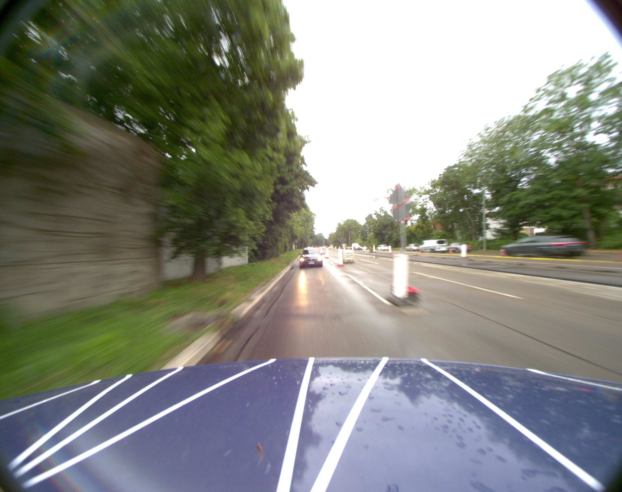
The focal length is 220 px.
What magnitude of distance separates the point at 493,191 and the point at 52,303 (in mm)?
37357

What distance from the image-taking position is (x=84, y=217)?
4.15 meters

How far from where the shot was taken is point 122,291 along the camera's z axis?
5.04 meters

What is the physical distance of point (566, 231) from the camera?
75.4 feet

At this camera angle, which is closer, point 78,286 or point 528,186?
point 78,286

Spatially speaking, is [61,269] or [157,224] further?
[157,224]

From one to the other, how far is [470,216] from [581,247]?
1961cm

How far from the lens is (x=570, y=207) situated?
2022cm

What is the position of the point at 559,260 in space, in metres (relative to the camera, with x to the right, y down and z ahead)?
(17.60, 0.82, 15.54)

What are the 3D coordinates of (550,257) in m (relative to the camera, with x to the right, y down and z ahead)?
(17.46, 0.69, 15.97)

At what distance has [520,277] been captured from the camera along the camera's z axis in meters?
9.83

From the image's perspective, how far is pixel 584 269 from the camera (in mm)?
10963

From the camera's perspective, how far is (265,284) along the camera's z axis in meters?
9.10

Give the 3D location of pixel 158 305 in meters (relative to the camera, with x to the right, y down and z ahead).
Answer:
(-3.86, 1.43, 5.46)

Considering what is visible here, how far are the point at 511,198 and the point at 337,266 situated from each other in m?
21.8

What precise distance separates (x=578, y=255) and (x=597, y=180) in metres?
13.0

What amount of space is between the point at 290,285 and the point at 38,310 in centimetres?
684

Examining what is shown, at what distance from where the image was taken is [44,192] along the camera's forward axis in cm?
386

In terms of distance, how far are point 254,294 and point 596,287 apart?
37.2 ft

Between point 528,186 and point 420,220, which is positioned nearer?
point 528,186

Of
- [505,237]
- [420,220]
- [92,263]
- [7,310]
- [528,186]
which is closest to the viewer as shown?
[7,310]

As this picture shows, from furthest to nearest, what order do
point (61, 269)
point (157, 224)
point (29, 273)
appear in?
point (157, 224) > point (61, 269) > point (29, 273)

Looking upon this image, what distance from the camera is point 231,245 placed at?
22.5 feet
